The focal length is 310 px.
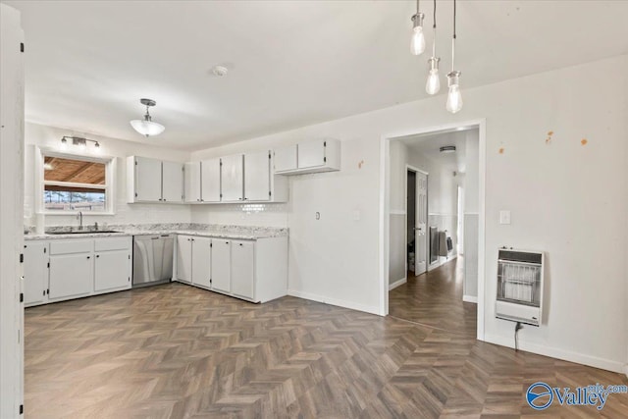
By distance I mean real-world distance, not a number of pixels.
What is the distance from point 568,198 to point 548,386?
1541 mm

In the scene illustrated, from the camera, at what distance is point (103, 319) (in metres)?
3.62

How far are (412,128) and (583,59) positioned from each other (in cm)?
152

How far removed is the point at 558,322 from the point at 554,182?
1.24m

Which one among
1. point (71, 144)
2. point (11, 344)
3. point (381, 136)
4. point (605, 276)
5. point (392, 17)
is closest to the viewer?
point (11, 344)

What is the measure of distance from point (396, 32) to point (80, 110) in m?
3.92

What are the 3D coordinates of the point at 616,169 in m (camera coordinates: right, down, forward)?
(2.47, -0.33, 2.51)

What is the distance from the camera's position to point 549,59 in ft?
8.40

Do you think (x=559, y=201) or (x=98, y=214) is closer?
(x=559, y=201)

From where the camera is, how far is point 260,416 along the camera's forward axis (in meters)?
1.92

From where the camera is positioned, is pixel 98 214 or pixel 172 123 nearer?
pixel 172 123

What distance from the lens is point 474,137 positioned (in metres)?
4.47

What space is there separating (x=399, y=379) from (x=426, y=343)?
2.48ft

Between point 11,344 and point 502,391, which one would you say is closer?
point 11,344

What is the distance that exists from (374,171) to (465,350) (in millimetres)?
2163

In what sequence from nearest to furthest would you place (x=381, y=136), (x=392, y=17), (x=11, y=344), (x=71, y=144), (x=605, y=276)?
(x=11, y=344) → (x=392, y=17) → (x=605, y=276) → (x=381, y=136) → (x=71, y=144)

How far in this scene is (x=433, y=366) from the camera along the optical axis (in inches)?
100

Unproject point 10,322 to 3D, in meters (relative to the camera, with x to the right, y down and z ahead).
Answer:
(-1.43, 0.53, 1.45)

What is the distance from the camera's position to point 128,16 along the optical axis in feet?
6.64

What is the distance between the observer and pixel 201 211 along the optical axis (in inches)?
250

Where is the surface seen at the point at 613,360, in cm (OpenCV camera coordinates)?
(243, 122, 249)

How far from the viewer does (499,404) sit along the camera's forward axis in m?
2.06

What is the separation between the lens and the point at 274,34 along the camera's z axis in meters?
2.22
